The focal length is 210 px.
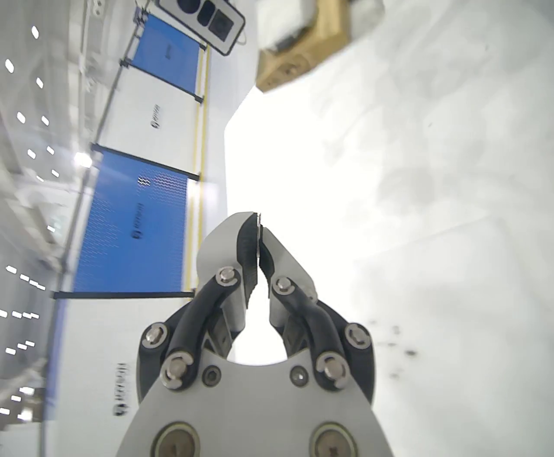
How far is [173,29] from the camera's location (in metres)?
3.12

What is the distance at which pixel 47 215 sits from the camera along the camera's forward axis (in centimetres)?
197.6

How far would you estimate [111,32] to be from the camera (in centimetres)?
294.0

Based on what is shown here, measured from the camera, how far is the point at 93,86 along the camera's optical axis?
8.895 ft

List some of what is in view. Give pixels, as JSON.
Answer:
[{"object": "key", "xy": [260, 219]}]

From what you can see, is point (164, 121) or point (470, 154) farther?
point (164, 121)

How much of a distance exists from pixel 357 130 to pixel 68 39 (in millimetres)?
4869

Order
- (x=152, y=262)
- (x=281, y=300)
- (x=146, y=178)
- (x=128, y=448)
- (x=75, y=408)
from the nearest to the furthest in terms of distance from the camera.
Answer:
(x=128, y=448)
(x=281, y=300)
(x=75, y=408)
(x=152, y=262)
(x=146, y=178)

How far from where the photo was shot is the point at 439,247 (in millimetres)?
203

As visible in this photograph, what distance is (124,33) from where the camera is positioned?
2.89 metres

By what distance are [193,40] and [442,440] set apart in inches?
192.56

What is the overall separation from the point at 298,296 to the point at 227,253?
37mm

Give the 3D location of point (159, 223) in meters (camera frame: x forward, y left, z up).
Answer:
(2.137, 1.063, 0.081)

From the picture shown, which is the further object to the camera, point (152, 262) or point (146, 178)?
point (146, 178)

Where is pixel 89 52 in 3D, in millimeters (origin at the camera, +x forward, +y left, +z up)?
(2805, 2611, 2704)

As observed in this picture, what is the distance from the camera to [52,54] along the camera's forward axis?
2640mm

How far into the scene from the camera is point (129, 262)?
1.84 m

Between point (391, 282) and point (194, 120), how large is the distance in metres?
3.35
